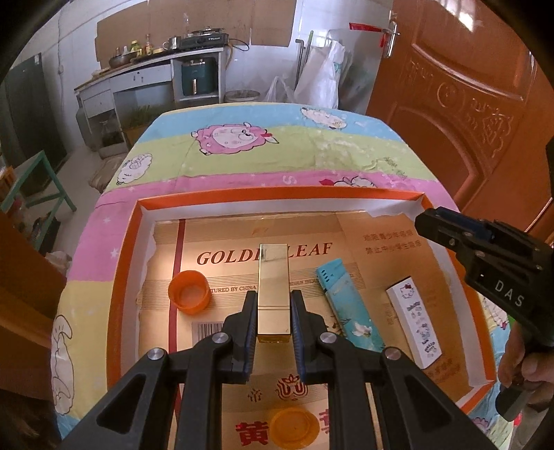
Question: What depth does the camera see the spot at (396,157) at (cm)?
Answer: ~31.3 cm

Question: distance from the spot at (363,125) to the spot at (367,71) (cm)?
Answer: ~110.2 cm

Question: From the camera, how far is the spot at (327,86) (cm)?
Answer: ~97.6 cm

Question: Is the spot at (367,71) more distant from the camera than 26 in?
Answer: yes

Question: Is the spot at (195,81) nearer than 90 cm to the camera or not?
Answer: no

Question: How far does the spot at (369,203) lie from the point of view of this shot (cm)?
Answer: ~20.1 cm

